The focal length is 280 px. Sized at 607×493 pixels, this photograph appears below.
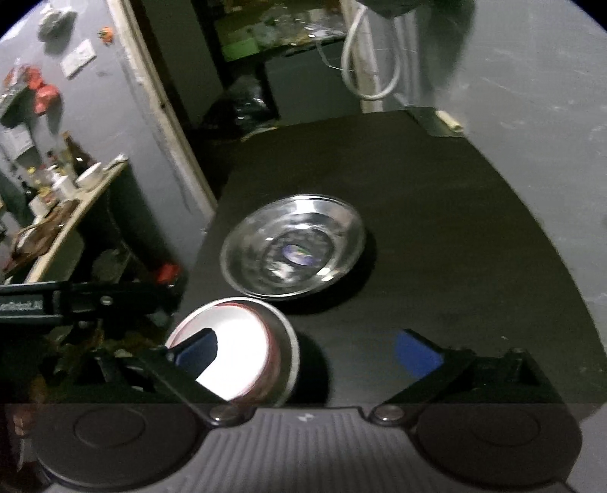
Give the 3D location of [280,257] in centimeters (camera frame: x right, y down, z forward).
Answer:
(-3.3, -0.8, 32.5)

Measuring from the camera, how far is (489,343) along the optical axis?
21.1 cm

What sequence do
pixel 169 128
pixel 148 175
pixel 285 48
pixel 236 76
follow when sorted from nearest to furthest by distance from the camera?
pixel 169 128, pixel 148 175, pixel 285 48, pixel 236 76

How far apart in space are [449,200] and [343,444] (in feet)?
1.221

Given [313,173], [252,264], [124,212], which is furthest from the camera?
[124,212]

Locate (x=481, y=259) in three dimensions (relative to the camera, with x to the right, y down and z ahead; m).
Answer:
(0.192, -0.006, 0.273)

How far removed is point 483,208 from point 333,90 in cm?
104.6

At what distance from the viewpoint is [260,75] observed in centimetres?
161.2

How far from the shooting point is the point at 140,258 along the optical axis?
121.5 centimetres

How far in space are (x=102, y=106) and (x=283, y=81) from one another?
773 millimetres

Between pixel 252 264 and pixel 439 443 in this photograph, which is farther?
pixel 252 264

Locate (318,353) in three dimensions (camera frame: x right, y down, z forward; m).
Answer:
(0.008, 0.081, 0.248)

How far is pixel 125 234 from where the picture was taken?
112.2 centimetres

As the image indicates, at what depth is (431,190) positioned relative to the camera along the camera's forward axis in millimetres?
366

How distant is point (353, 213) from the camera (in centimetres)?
30.9

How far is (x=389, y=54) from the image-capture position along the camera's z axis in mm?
656

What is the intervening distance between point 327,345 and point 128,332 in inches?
44.49

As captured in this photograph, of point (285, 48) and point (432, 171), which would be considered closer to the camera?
point (432, 171)

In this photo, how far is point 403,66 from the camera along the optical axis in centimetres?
64.0

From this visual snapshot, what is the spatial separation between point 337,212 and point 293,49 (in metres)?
1.187

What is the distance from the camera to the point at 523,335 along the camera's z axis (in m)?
0.203

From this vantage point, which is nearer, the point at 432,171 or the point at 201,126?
the point at 432,171

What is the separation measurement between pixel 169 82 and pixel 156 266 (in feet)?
2.930
